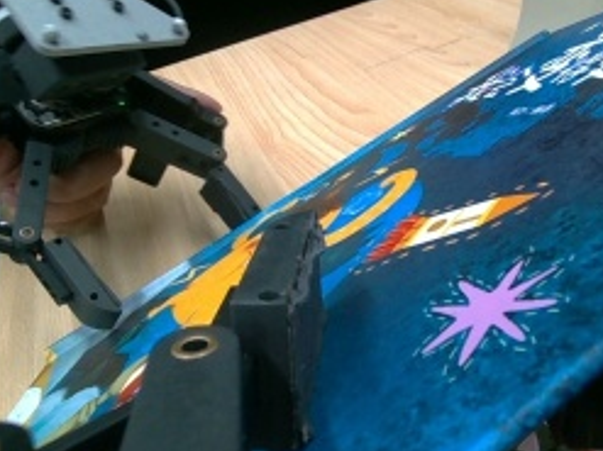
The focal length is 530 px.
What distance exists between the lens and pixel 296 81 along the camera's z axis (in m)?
0.44

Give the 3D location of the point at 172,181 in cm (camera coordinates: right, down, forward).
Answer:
(-8.4, -2.9, 36.2)

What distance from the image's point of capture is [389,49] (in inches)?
17.87

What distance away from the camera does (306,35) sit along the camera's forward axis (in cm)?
51.7

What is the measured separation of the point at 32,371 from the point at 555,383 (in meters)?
0.26

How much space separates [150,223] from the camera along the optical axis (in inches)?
13.08

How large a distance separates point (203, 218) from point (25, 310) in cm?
10.3

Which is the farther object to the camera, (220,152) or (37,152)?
(220,152)

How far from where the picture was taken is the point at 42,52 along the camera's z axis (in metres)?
0.20

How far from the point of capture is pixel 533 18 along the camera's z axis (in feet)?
1.05

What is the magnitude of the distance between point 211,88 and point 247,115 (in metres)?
0.07

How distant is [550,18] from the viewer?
1.028ft

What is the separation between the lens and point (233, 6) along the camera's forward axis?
0.69 m

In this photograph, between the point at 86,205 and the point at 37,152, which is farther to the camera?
the point at 86,205

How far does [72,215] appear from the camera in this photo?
30.9 cm

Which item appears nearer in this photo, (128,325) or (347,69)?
(128,325)

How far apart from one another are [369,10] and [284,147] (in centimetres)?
25.1

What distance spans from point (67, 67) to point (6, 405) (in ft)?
0.49

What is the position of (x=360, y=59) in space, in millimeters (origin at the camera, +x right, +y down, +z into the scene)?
(51, -143, 451)

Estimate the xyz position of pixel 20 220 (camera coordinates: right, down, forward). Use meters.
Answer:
(-0.110, -0.002, 0.224)

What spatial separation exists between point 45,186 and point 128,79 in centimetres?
6.9

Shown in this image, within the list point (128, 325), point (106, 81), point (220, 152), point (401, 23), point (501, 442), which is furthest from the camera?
point (401, 23)

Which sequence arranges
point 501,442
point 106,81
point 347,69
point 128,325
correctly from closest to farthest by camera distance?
point 501,442 → point 128,325 → point 106,81 → point 347,69
